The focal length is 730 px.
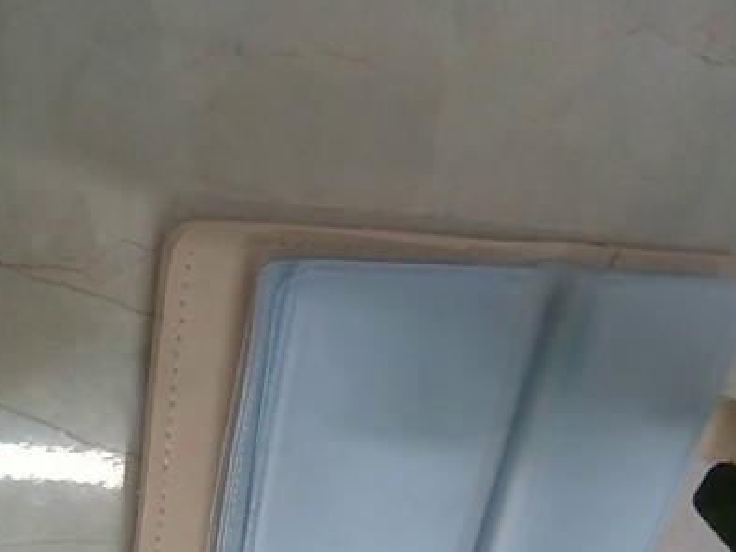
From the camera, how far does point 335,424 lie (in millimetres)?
134

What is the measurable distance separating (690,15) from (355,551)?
5.14 inches

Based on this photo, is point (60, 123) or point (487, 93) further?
point (487, 93)

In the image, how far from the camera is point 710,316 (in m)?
0.18

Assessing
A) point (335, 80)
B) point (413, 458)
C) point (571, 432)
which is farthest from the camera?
point (571, 432)

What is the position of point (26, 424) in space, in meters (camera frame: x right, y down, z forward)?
(-0.054, 0.023, 0.111)

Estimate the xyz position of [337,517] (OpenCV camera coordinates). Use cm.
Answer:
(-0.6, 4.7, 14.0)

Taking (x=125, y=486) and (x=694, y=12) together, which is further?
(x=694, y=12)

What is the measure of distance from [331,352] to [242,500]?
3.4 cm

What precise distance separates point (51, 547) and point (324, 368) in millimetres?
57

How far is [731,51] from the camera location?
6.68 inches

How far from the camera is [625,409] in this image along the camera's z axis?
0.580ft

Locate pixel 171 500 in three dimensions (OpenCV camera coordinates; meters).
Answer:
(-0.036, 0.041, 0.129)

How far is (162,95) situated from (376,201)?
1.66 inches

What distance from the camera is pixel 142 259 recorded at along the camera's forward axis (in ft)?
0.37

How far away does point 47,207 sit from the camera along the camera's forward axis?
10.3 centimetres

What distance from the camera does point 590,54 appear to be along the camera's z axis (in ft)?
0.48

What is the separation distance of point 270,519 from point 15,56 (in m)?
0.09

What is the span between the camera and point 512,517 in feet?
0.55

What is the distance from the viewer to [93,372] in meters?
0.11

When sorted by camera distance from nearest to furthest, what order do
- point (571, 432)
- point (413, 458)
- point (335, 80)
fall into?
point (335, 80) → point (413, 458) → point (571, 432)

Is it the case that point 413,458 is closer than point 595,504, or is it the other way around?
point 413,458
